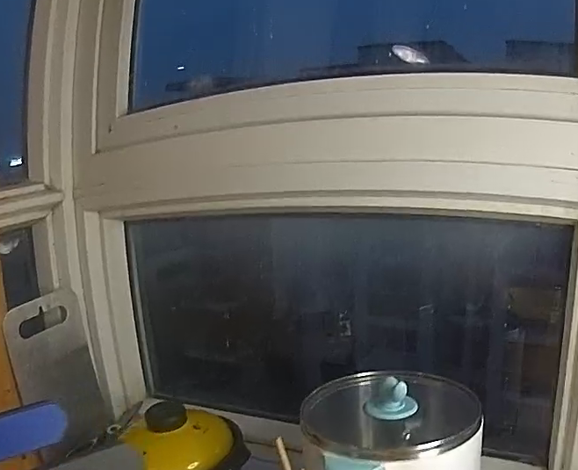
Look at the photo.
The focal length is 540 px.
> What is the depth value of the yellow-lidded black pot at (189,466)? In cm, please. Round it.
52 centimeters
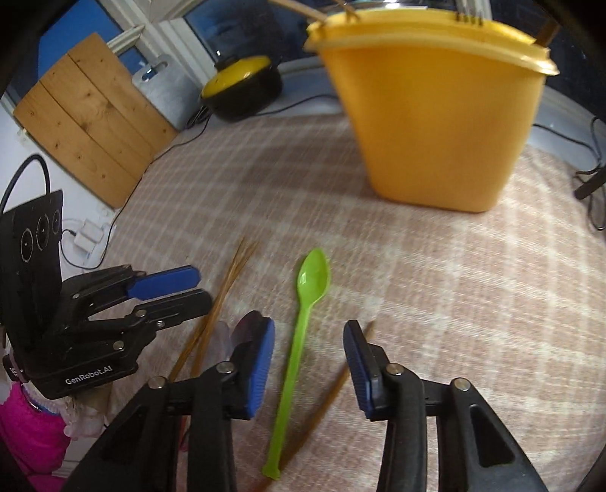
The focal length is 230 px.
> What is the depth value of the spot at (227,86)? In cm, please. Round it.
29 centimeters
